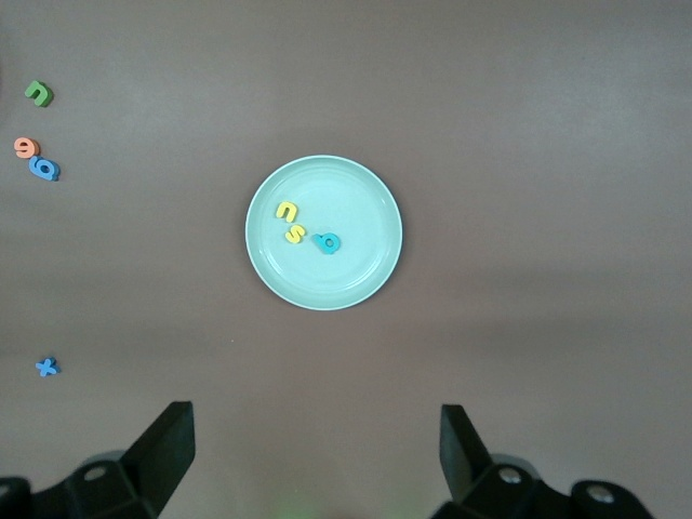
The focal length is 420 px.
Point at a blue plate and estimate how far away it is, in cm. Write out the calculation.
Pixel: (340, 199)
Edges: (245, 233), (401, 233)
Span in the image = 401 - 245 = 156 px
Physical span ~ 19.8 cm
Distance = focal length * physical span / span in the image = 420 * 19.8 / 156 = 53.3 cm
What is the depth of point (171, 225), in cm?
55.6
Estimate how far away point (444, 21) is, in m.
0.50
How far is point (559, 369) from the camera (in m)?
0.59
